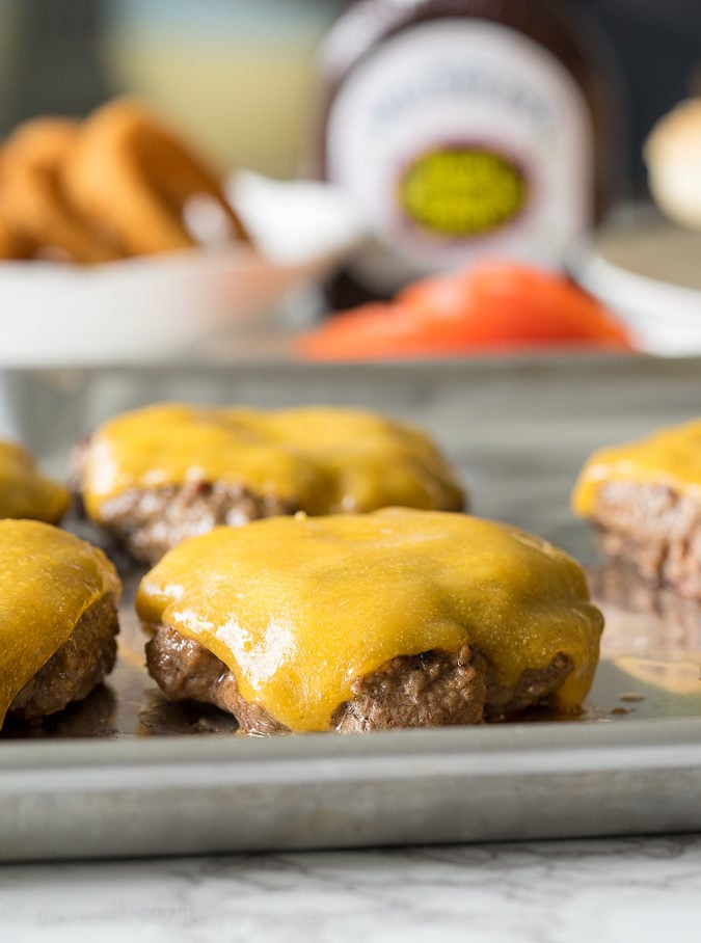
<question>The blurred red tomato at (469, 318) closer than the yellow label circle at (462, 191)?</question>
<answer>yes</answer>
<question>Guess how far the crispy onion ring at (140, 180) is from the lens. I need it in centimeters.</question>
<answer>75.5 centimeters</answer>
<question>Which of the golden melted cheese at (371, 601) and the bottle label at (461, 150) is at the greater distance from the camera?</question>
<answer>the bottle label</answer>
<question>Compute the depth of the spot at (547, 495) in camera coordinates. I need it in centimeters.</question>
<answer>59.5 centimeters</answer>
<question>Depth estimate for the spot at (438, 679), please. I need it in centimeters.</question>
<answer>46.5 centimeters</answer>
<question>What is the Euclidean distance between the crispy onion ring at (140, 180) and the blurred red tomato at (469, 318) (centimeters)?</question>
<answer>12.5 centimeters</answer>
